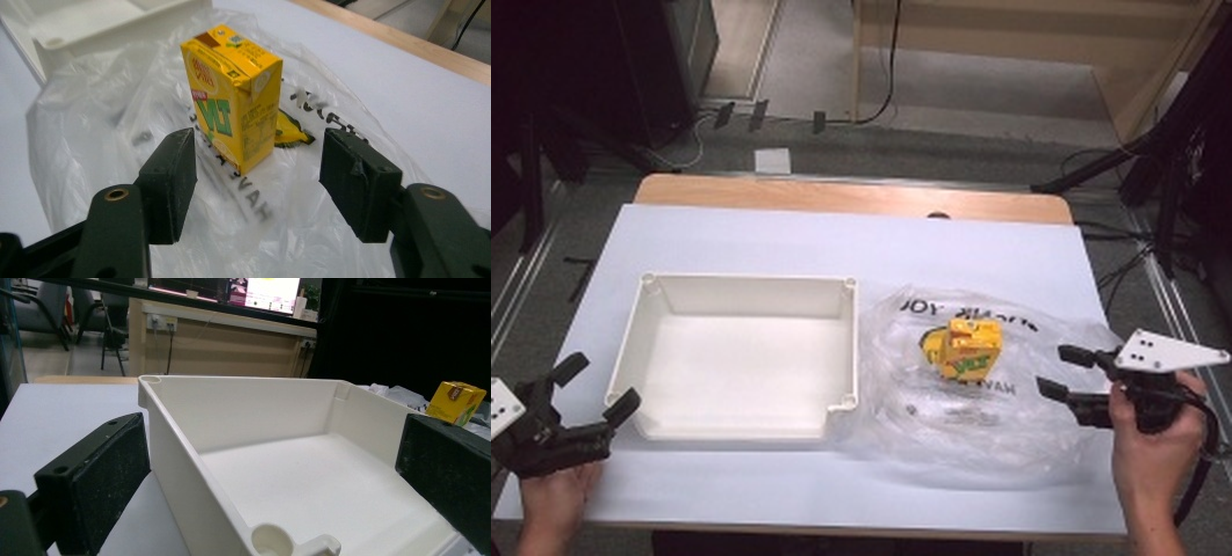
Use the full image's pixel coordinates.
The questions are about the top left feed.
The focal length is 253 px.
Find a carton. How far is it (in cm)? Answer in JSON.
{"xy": [232, 87], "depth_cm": 15.4}
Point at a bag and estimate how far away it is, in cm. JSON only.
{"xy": [87, 133], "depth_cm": 19.1}
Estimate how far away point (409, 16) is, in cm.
174.8
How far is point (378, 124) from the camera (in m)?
0.211
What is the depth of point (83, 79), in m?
0.226
